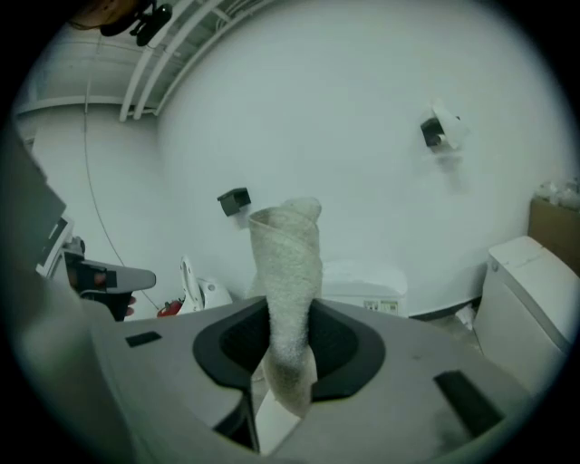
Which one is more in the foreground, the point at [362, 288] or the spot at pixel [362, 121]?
point at [362, 288]

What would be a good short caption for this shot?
Gripper holding a rolled cloth

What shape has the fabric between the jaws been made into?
A rough rolled tube

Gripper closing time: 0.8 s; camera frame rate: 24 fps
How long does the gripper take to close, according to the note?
The gripper takes 0.8 s to close.

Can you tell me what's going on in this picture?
A gripper with dark-tipped jaws holds a rolled-up pale cloth in a white-walled room with white fixtures and small dark holders on the wall.

